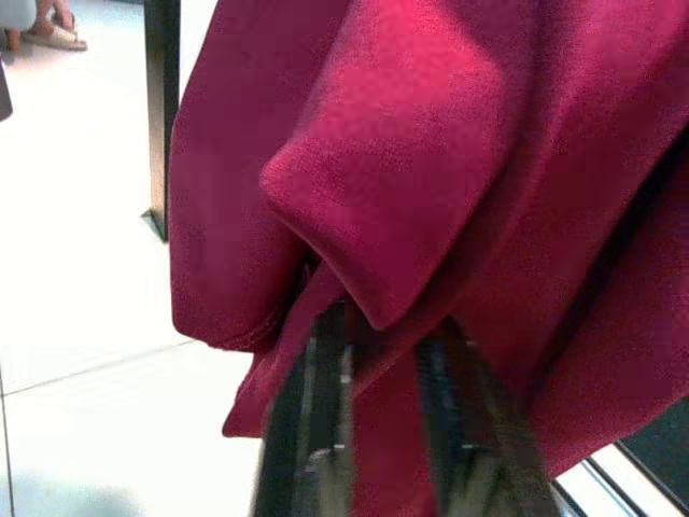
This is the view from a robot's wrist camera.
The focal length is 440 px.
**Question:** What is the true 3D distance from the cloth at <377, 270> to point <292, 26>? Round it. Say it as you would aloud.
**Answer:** six centimetres

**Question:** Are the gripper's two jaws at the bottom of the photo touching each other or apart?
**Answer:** Apart

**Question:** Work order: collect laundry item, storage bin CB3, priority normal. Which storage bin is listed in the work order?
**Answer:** Bin CB3

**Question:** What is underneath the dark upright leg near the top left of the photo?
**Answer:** The pale tiled floor is underneath it.

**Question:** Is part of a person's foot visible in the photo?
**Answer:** Yes, part of a person's foot can be seen in the top left corner.

